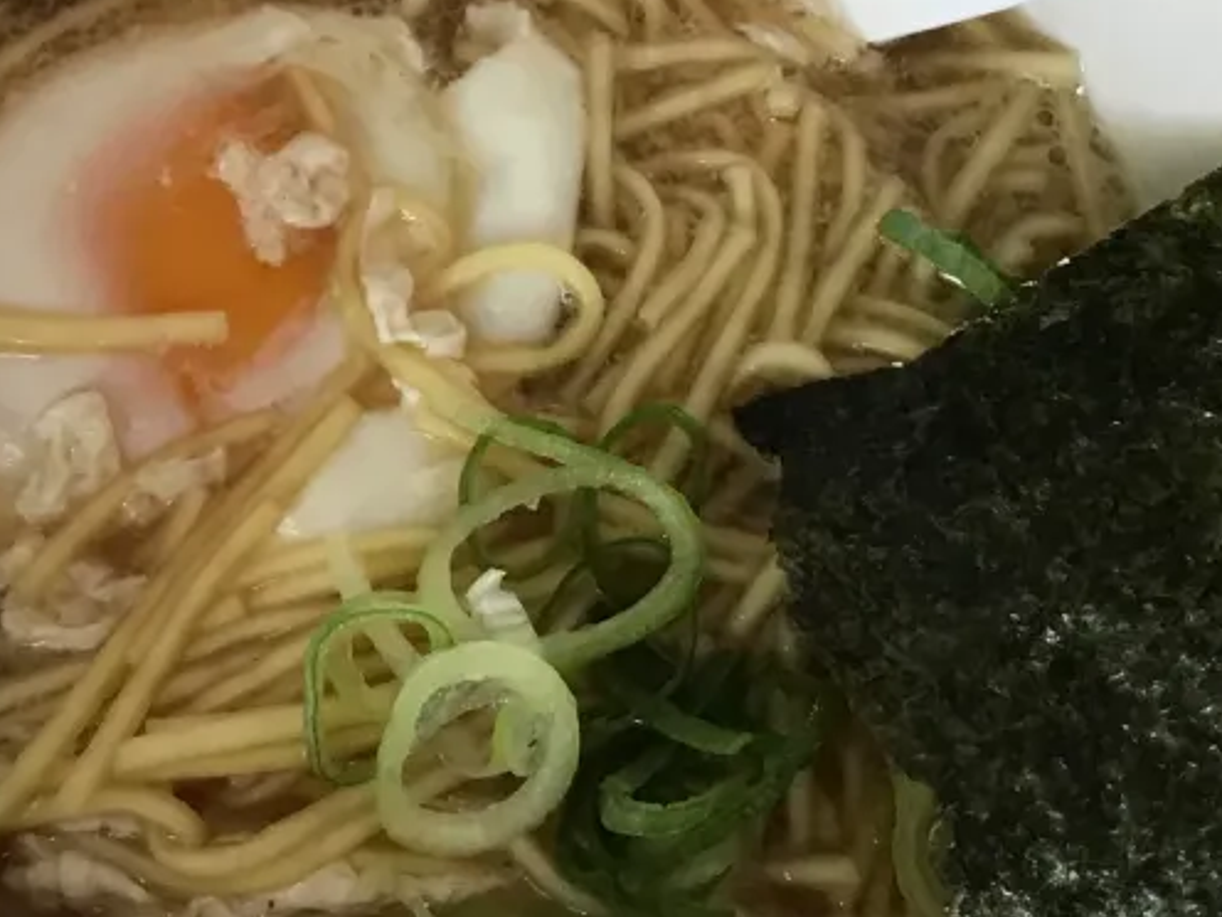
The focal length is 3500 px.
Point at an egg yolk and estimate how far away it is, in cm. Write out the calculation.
Position in the image: (208, 237)
Opposite edges: (203, 102), (203, 410)
Apparent span = 410 − 102 = 308 px
Actual span ≈ 3.2 cm
Distance from the camera = focal length × actual span ÷ apparent span = 3500 × 3.2 ÷ 308 = 36.4 cm
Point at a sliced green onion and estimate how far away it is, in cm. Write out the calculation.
Position in the image: (560, 484)
Opposite edges: (464, 506), (700, 575)
Apparent span = √((700 − 464)² + (575 − 506)²) = 246 px
Actual span ≈ 2.4 cm
Distance from the camera = focal length × actual span ÷ apparent span = 3500 × 2.4 ÷ 246 = 34.1 cm
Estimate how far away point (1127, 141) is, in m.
0.357
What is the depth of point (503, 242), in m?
0.367
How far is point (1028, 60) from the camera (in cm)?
36.4
